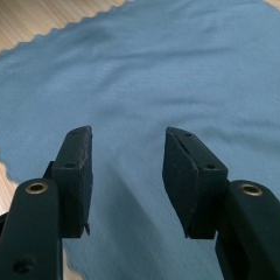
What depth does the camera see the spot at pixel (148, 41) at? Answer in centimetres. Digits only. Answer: 19.3
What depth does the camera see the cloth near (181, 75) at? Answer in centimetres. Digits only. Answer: 18.0
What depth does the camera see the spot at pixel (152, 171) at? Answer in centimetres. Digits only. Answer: 14.1
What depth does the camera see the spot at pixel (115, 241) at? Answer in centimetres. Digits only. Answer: 12.1
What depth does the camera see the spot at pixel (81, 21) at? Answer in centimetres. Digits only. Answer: 19.7
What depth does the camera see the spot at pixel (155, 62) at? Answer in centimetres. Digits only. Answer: 18.3
